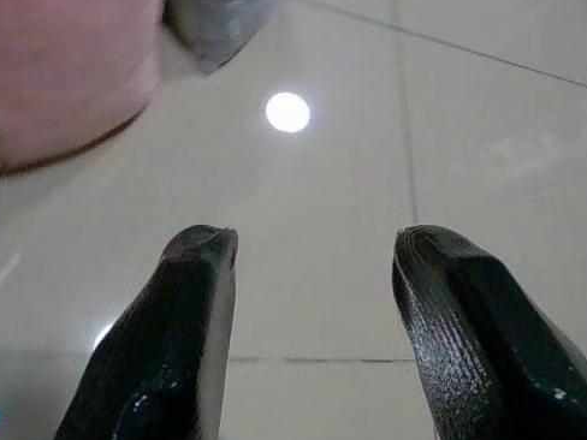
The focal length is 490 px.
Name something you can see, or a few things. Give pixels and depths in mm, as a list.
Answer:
- tiles (469, 159): 824 mm
- pink pillow (27, 25): 352 mm

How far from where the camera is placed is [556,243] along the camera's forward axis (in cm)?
84.2

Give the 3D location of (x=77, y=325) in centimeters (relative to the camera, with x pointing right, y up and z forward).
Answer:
(-23.3, -11.3, 52.4)

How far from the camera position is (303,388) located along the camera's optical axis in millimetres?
598

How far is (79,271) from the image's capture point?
53.8 centimetres

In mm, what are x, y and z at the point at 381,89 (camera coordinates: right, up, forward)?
(144, 213, 794)

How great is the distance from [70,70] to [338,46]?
48.1 centimetres

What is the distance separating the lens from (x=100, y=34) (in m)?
0.410

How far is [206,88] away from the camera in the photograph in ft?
2.155

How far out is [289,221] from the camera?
0.653 m

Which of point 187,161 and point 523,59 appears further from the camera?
point 523,59

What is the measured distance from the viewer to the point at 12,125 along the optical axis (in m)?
0.439

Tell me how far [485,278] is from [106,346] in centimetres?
5.3

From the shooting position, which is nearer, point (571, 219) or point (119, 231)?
point (119, 231)

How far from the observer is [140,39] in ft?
1.545

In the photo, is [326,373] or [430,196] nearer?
[326,373]

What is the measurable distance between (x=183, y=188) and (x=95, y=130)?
12.4 cm

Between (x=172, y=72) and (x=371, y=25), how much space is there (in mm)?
369
